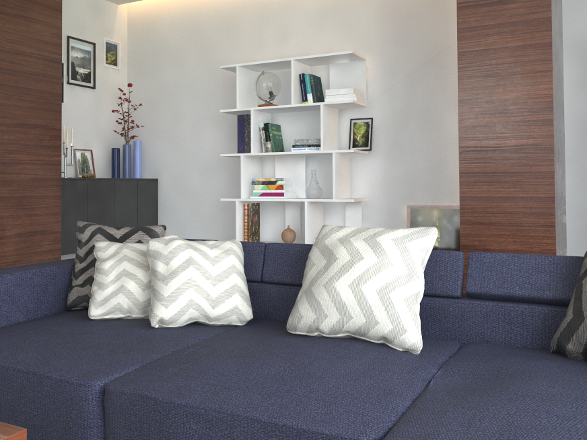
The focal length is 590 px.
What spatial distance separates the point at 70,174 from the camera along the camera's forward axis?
503 cm

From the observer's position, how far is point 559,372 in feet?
5.50

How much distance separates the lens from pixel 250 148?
4.73 metres

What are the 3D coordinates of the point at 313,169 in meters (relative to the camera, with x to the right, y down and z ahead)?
(0.16, -0.40, 4.74)

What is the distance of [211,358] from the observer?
1.88 m

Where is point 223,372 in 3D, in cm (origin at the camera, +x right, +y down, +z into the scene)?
(-20, 44, 175)

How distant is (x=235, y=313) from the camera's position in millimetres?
2341

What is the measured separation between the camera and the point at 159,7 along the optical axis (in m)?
5.36

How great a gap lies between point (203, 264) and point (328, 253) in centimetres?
51

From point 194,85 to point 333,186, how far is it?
5.77 ft

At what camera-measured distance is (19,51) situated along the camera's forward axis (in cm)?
403

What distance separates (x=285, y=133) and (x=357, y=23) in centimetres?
105

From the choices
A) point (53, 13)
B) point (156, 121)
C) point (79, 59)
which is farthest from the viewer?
point (156, 121)

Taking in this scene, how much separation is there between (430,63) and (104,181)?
8.98ft

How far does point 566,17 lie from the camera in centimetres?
373

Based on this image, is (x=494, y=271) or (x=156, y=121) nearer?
(x=494, y=271)

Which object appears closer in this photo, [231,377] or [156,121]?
[231,377]

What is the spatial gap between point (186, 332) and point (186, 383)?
0.56 meters

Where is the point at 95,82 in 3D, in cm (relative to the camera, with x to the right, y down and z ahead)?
(-176, -122, 520)

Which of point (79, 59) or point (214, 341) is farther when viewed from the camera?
point (79, 59)

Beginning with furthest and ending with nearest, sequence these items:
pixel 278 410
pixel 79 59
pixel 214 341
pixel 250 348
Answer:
pixel 79 59 > pixel 214 341 > pixel 250 348 > pixel 278 410

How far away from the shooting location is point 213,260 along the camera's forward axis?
2404 mm

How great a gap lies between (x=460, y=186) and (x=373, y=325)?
1.36 meters
